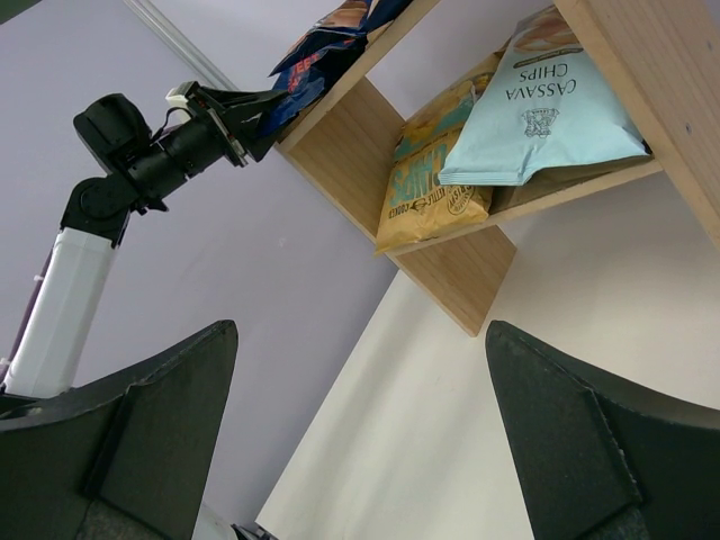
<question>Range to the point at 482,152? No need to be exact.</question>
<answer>The point at 482,152 sits about 418 mm away.</answer>
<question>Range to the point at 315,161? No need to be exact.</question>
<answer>The point at 315,161 sits about 599 mm away.</answer>
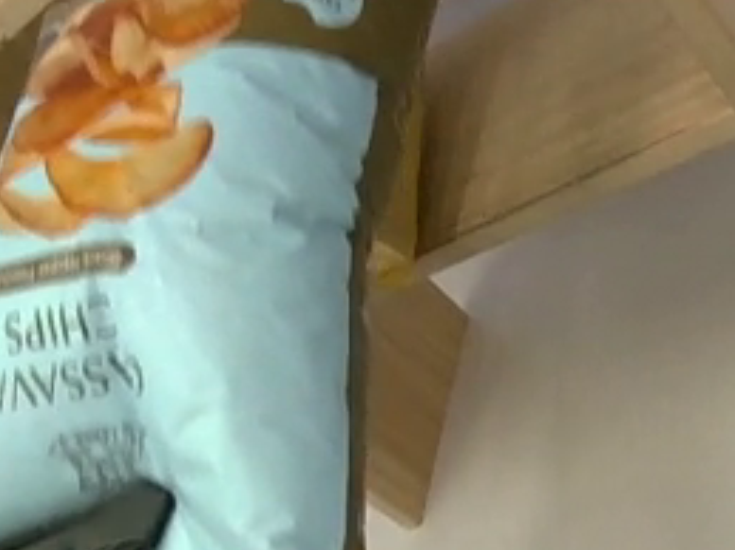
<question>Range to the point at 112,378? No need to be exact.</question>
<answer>The point at 112,378 sits about 338 mm away.</answer>
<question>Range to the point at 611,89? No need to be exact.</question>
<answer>The point at 611,89 sits about 534 mm away.</answer>
